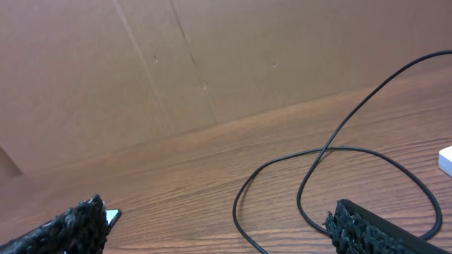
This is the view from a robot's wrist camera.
The forward distance from the fingertips along the approach axis to the white adapter is 16.7 cm.
Relative to the jaws, the side-to-side position of the white adapter is 27.0 cm to the right.
